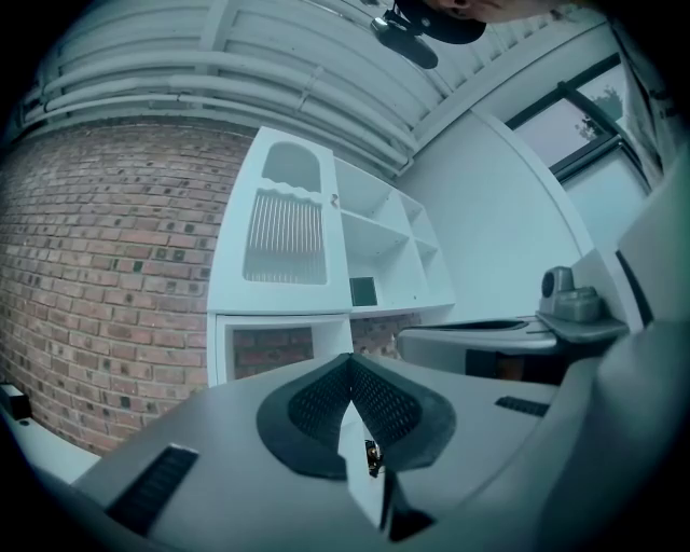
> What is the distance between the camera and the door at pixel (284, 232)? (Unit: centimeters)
Roughly 36.2 centimeters.
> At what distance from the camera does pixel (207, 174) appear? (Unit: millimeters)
Around 574 millimeters.
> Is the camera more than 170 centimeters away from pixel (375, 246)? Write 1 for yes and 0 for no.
0
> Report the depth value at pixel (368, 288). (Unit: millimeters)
About 567 millimeters from the camera.
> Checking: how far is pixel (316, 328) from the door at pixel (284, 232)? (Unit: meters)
My estimate is 0.317 meters.
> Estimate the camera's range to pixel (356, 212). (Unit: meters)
Its depth is about 0.962 meters.
